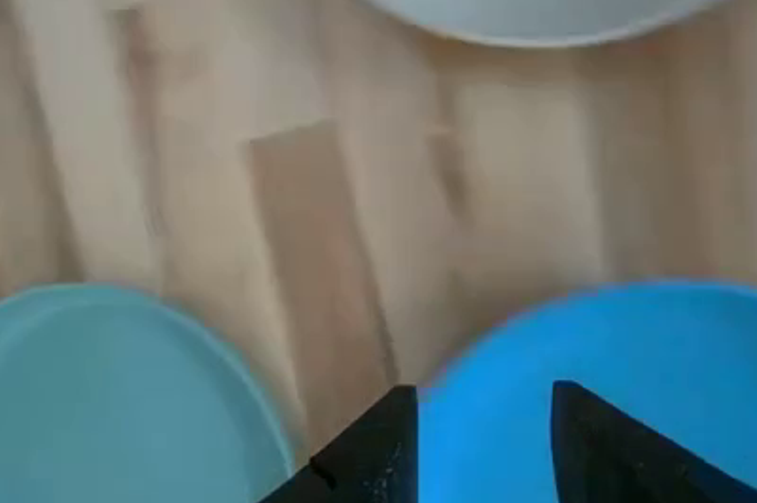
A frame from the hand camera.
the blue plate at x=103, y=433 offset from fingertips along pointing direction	14.8 centimeters
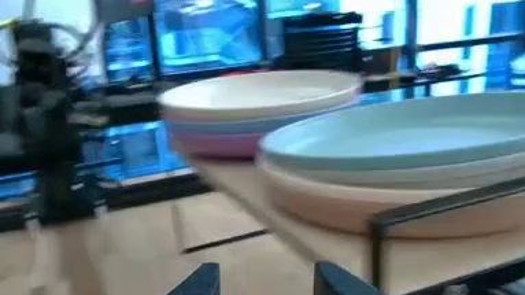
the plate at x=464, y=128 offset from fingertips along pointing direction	22.7 centimeters
